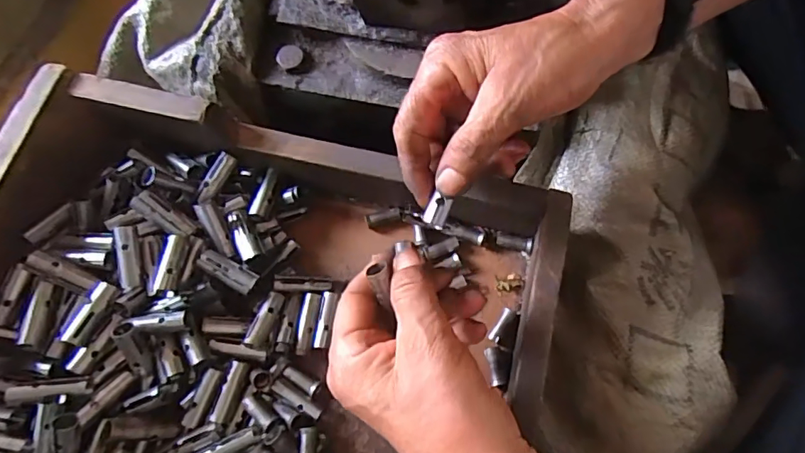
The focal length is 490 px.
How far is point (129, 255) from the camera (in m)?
0.295
